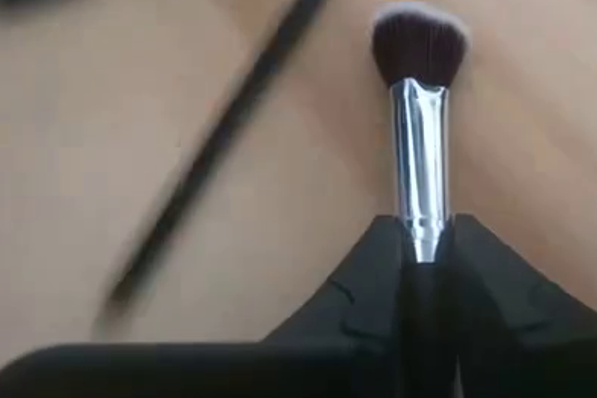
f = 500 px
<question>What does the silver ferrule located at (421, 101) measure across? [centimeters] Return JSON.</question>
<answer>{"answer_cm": 1.1}</answer>
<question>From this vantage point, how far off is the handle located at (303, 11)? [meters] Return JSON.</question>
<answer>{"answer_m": 0.135}</answer>
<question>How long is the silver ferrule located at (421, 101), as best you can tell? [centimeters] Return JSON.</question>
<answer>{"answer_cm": 4.1}</answer>
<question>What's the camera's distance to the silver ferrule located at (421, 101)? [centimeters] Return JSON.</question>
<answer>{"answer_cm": 11.2}</answer>
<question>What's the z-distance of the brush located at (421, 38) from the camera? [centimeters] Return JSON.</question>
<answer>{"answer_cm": 11.8}</answer>
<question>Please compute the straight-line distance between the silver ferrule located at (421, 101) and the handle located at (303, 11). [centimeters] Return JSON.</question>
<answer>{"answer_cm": 4.6}</answer>
